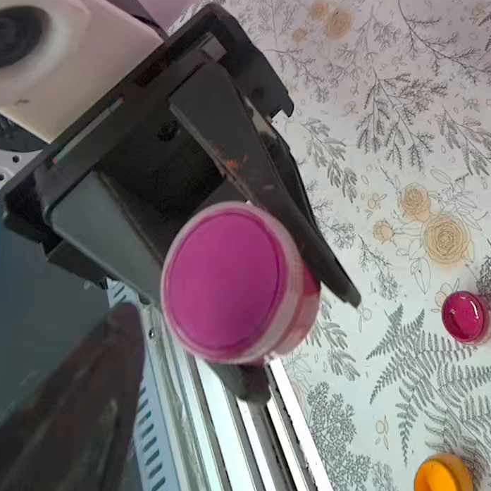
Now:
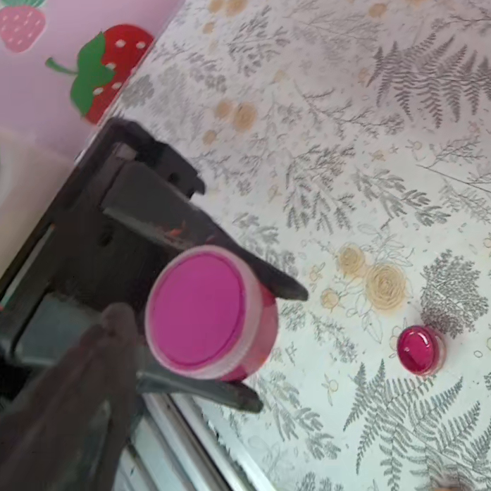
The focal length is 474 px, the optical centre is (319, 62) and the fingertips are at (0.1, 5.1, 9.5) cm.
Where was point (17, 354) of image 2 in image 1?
[51, 219]
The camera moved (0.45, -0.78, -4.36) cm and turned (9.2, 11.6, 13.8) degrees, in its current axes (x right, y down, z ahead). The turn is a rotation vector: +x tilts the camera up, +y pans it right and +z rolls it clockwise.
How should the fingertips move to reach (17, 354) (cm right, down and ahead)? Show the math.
In image 1: (51, 219)
Lens distortion: small
Corrected for the turn = (51, 219) rotated by (-9.2, -11.6, -13.8) degrees = (-56, 431)
Shift in y = 431 − 354 = 77 px
Pixels from centre = 431 − 62 = 369 px
Depth = (focal length × move down − pixels from centre × move ahead) / shift = (474 × (-0.78) − 369 × (-4.36)) / 77 = (-369.72 − (-1608.84)) / 77 = 1239.12 / 77 = 16.1 cm
Right of the camera ≈ -10.3 cm
Down from the camera ≈ 9.3 cm
Offset = (right, down, depth) − fingertips = (-10.3, 9.3, 16.1) − (0.1, 5.1, 9.5) = (-10.4, 4.2, 6.6) cm
If I closed now, would that point be between the fingertips? no
